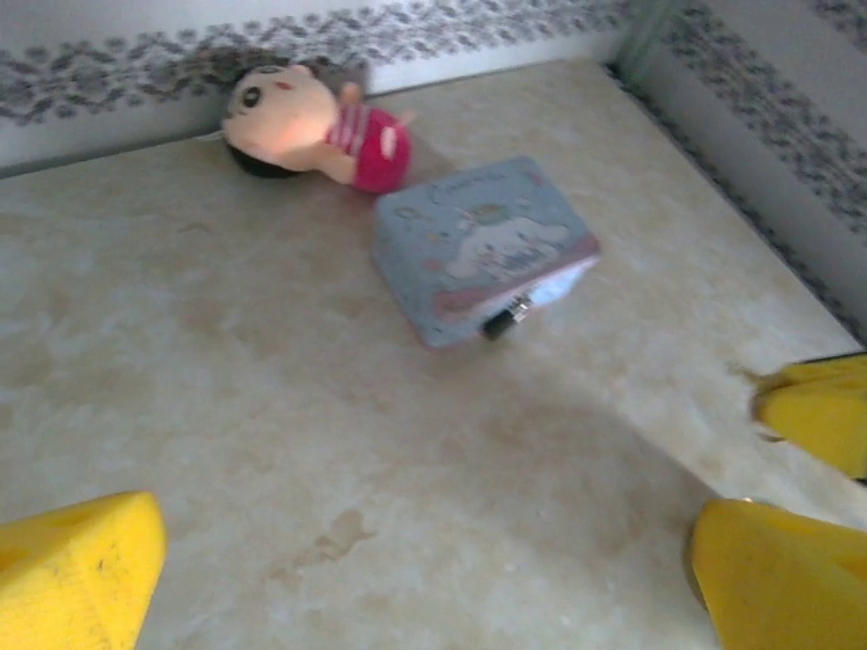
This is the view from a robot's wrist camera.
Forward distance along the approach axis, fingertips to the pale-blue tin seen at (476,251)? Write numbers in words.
Three hundred sixty-six millimetres.
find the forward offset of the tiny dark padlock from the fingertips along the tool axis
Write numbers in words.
Three hundred fifty-nine millimetres.
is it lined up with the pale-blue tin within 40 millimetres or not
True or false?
False.
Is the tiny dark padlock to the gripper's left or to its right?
Right.
